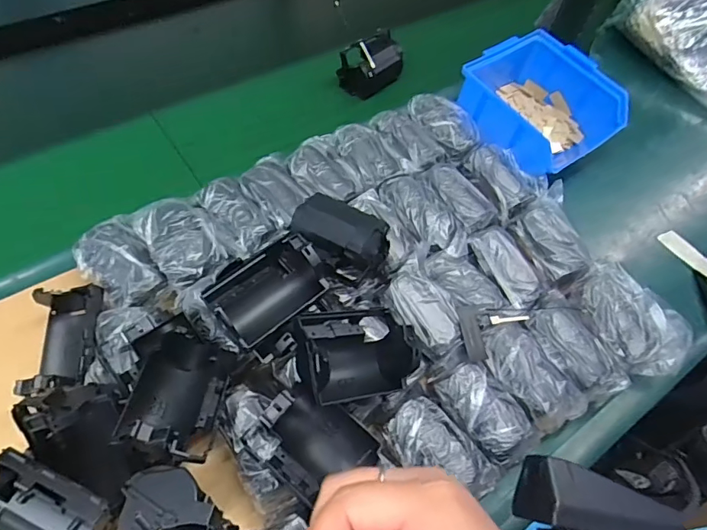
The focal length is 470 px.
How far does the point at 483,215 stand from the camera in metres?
0.39

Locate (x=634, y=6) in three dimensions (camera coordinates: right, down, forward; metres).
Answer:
(0.336, -0.309, 0.562)

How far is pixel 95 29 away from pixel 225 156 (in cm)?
23.8

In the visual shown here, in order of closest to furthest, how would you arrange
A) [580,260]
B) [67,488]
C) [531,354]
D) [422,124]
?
[67,488] → [531,354] → [580,260] → [422,124]

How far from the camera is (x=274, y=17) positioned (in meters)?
1.09

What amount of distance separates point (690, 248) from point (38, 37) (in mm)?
746

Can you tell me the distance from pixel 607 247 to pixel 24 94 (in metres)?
0.69

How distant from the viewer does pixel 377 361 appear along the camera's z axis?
1.039 feet

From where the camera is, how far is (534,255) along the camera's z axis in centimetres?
38.7

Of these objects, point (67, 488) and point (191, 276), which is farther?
point (191, 276)

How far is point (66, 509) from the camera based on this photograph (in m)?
0.25

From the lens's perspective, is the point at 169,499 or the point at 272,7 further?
the point at 272,7

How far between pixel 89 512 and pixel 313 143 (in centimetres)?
30.4

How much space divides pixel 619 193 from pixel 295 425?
0.40 metres

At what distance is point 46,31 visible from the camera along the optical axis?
0.55 metres

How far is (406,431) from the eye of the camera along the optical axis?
0.975 ft

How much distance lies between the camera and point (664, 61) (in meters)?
0.56

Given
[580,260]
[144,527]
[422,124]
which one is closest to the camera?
[144,527]

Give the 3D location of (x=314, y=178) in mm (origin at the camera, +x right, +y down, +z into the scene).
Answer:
(-32, -72, 389)

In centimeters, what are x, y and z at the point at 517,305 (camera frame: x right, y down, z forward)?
(12.4, 3.0, 35.5)

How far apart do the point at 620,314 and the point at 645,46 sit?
0.39 meters

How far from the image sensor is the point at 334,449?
29.0 centimetres

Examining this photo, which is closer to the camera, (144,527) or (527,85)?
(144,527)
